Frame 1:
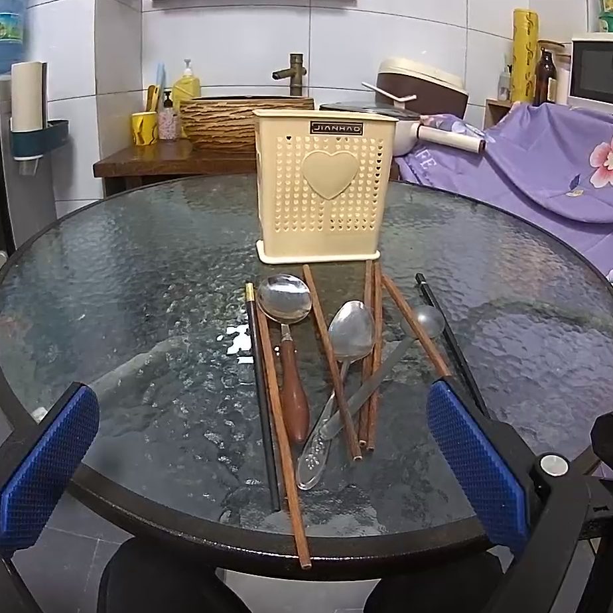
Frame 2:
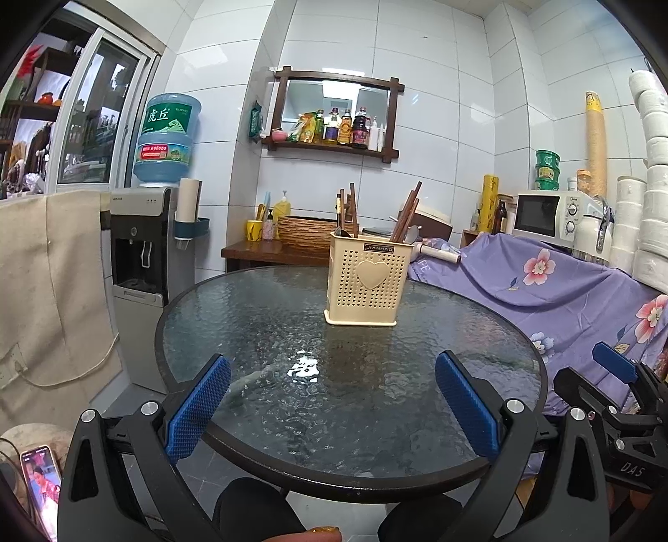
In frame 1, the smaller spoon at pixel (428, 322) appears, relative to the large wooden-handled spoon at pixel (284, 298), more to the right.
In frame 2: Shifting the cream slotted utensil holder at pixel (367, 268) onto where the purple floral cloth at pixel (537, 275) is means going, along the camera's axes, 73.4 cm right, 0.1 cm down and 33.9 cm forward.
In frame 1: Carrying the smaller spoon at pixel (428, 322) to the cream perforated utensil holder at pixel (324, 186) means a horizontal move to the left in the frame.
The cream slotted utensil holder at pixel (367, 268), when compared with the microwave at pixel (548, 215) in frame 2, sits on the left.
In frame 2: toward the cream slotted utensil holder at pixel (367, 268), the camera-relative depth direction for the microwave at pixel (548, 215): closer
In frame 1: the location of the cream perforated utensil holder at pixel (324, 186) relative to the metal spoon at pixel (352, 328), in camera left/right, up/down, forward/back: 0.5 cm left, 12.6 cm up and 10.8 cm forward
